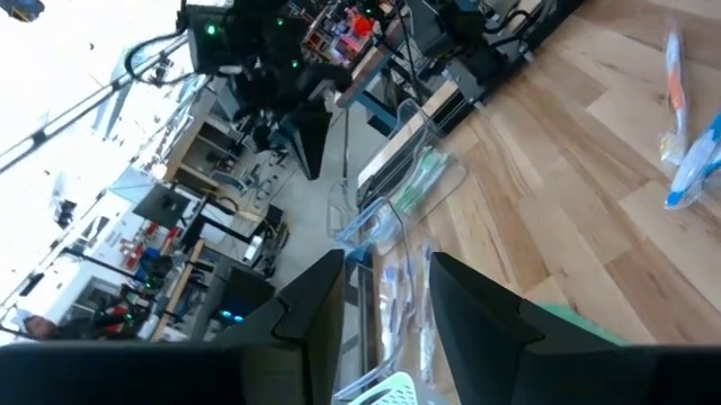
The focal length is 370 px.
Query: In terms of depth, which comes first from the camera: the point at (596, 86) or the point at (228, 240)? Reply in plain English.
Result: The point at (596, 86) sits closer.
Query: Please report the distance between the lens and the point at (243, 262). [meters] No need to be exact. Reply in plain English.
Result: About 4.2 m.
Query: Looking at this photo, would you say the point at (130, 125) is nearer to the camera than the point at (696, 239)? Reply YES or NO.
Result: NO.
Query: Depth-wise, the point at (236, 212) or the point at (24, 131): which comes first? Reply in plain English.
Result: Closer: the point at (24, 131)
